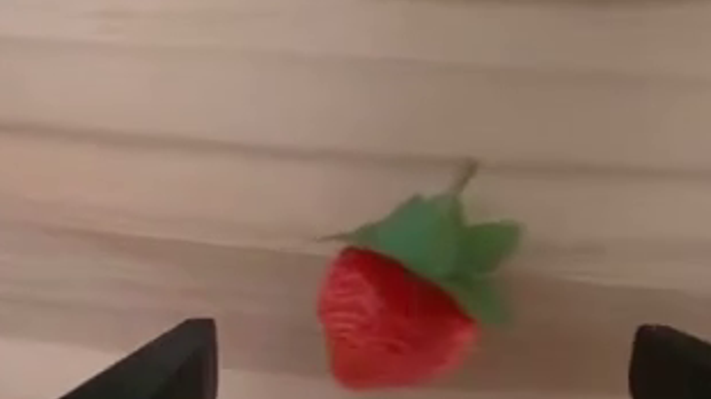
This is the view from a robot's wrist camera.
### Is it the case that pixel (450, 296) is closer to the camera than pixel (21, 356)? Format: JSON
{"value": true}

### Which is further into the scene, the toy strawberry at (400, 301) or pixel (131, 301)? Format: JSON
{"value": "pixel (131, 301)"}

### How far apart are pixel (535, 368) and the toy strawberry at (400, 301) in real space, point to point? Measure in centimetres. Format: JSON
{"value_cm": 4.1}

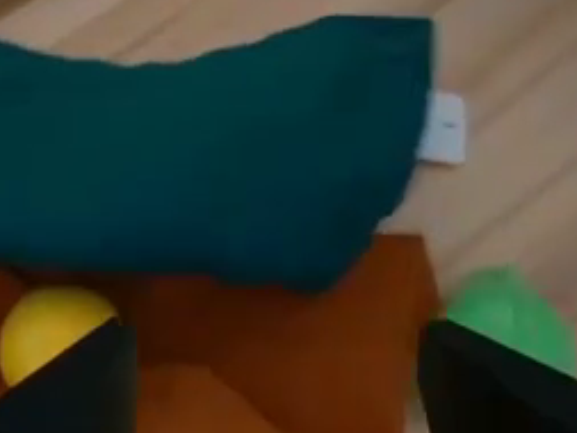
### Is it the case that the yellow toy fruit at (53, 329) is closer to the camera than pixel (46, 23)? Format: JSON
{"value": true}

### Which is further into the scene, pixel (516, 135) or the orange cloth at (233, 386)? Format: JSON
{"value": "pixel (516, 135)"}

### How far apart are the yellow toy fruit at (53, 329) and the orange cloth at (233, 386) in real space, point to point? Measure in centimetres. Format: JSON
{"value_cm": 7.1}

